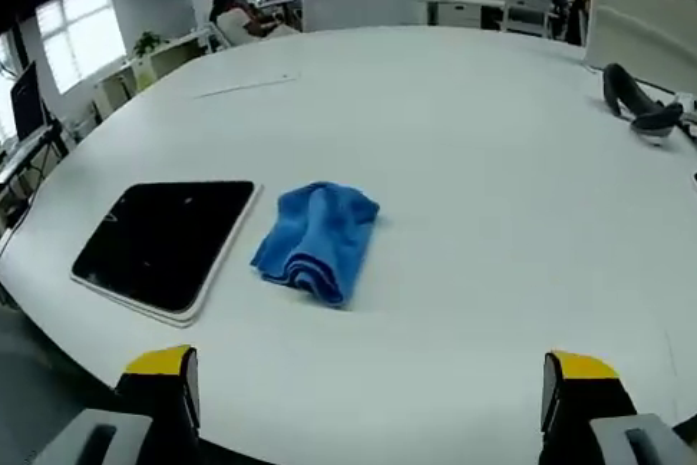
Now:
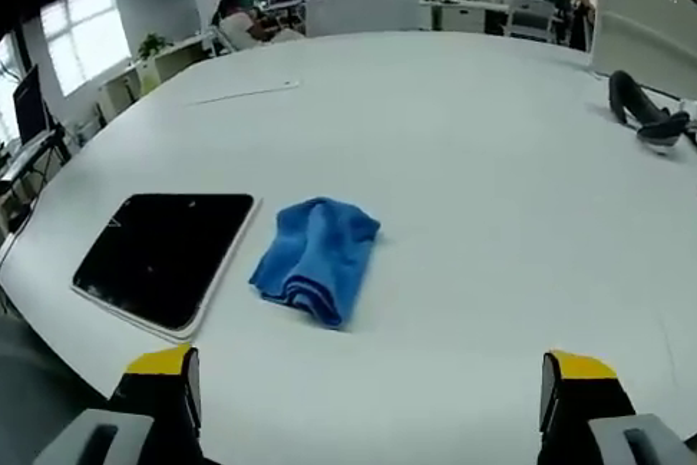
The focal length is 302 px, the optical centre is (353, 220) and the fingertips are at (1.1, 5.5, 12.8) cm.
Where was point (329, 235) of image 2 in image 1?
[330, 217]
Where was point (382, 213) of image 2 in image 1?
[380, 197]
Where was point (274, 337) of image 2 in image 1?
[275, 320]
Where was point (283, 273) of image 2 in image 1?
[284, 254]
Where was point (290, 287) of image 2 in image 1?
[292, 266]
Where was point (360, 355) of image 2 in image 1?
[361, 337]
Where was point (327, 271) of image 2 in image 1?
[329, 251]
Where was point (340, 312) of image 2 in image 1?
[342, 290]
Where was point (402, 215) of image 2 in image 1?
[401, 199]
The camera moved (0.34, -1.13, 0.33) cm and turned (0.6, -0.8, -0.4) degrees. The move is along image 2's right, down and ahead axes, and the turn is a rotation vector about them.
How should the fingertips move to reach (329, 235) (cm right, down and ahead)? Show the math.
Same point in image 1: (330, 217)
Lens distortion: small
With the camera's turn undone = (330, 217) rotated by (-0.6, 0.8, 0.4) degrees = (334, 220)
Parallax in y = 220 − 235 = -15 px
Pixels from centre = 220 − 220 = 0 px
Depth = (focal length × move down − pixels from centre × move ahead) ÷ parallax = (302 × (-1.13) − 0 × 0.33) ÷ (-15) = (-341.26 − 0) ÷ (-15) = -341.26 ÷ (-15) = 22.8 cm
Right of the camera = (x − centre x) × depth ÷ focal length = (329 − 353) × 22.8 ÷ 302 = -1.8 cm
Down from the camera = (y − centre y) × depth ÷ focal length = (235 − 220) × 22.8 ÷ 302 = 1.1 cm
Offset = (right, down, depth) − fingertips = (-1.8, 1.1, 22.8) − (1.1, 5.5, 12.8) = (-2.9, -4.4, 10.0) cm
Between the fingers? no
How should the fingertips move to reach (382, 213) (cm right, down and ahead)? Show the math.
Same point in image 1: (380, 197)
Lens distortion: small
With the camera's turn undone = (380, 197) rotated by (-0.6, 0.8, 0.4) degrees = (384, 200)
Parallax in y = 200 − 213 = -13 px
Pixels from centre = 200 − 220 = -20 px
Depth = (focal length × move down − pixels from centre × move ahead) ÷ parallax = (302 × (-1.13) − (-20) × 0.33) ÷ (-13) = (-341.26 − (-6.6)) ÷ (-13) = -334.66 ÷ (-13) = 25.7 cm
Right of the camera = (x − centre x) × depth ÷ focal length = (382 − 353) × 25.7 ÷ 302 = 2.5 cm
Down from the camera = (y − centre y) × depth ÷ focal length = (213 − 220) × 25.7 ÷ 302 = -0.6 cm
Offset = (right, down, depth) − fingertips = (2.5, -0.6, 25.7) − (1.1, 5.5, 12.8) = (1.4, -6.1, 12.9) cm
Between the fingers? no
